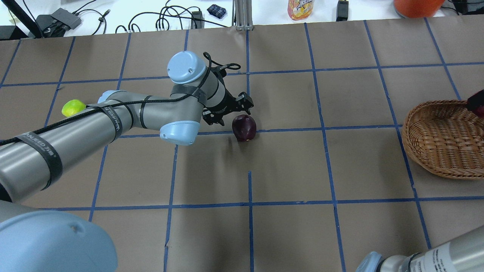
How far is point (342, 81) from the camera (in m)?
0.944
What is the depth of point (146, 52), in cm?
105.0
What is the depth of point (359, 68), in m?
0.959
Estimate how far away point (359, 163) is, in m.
0.820
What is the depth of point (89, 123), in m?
0.441
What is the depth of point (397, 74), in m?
0.944
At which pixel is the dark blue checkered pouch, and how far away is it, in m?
(215, 10), 1.211 m
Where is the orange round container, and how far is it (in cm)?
(405, 8), 111.3 cm
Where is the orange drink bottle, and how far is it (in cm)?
(297, 10), 114.8 cm
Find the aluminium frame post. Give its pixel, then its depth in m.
(244, 20), 1.026 m
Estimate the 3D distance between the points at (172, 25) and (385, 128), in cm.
98.0
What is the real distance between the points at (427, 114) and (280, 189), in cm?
52.8
